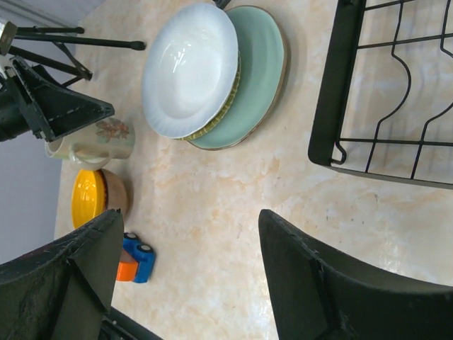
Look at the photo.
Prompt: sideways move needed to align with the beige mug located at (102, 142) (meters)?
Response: 0.166 left

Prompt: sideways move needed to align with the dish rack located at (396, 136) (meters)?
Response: 0.191 right

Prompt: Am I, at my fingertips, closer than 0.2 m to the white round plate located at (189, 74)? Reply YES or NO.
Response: NO

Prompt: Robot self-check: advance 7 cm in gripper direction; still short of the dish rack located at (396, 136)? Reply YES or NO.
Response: YES

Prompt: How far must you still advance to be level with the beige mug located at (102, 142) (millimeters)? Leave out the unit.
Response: 317

